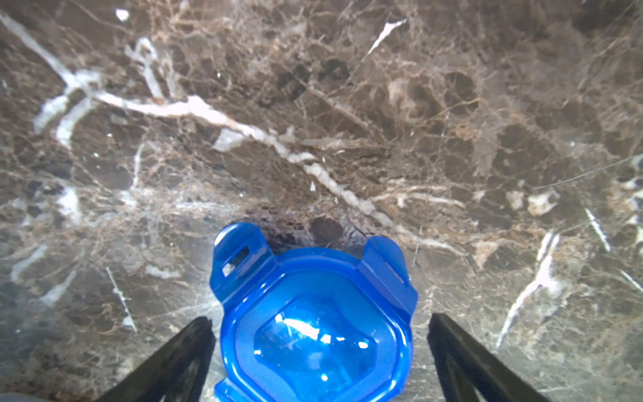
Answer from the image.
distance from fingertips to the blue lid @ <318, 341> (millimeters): 5
